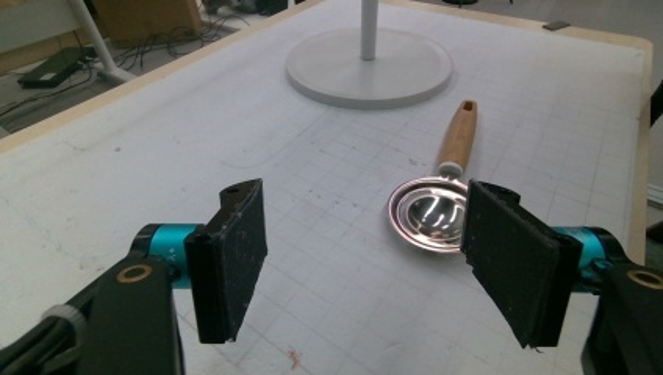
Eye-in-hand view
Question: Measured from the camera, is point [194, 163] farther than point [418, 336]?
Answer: yes

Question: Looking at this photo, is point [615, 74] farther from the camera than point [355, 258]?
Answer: yes

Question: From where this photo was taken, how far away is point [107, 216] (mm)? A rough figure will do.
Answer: 268 millimeters

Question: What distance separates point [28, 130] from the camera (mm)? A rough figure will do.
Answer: 360 millimeters

